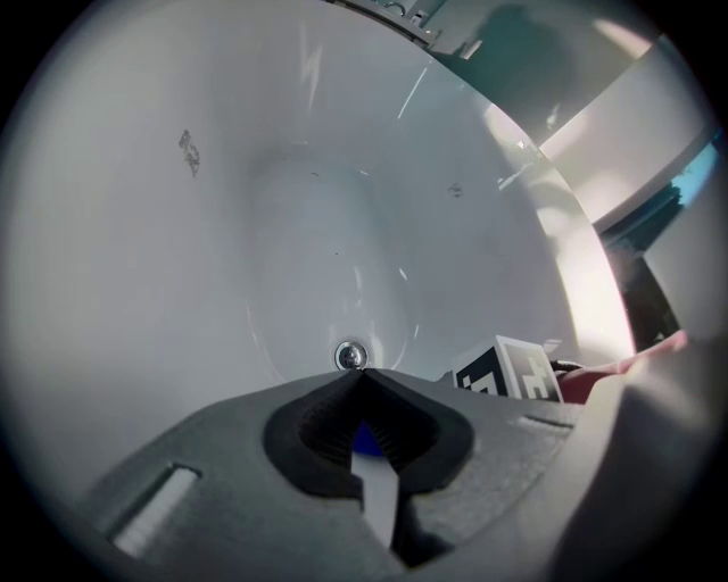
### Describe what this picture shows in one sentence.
A fisheye view from a gripper looks down into a glossy white basin with a round metal drain, with part of the gripper and a black-and-white patterned marker at the bottom.

### Determine whether the point at (443, 155) or the point at (281, 319) is closer to the camera.
The point at (281, 319).

### When you look at this picture and think about how far things are from the camera, which would you say is nearer, the point at (313, 133) or the point at (289, 316)?
The point at (289, 316).

### What distance separates the drain at (350, 355) from the camera?
33.0 cm.

### distance camera the point at (424, 169)
41.1 cm.

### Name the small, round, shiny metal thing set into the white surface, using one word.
Drain

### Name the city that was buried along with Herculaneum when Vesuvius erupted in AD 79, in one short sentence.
The city was Pompeii.

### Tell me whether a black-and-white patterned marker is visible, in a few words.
Yes, at the lower right.

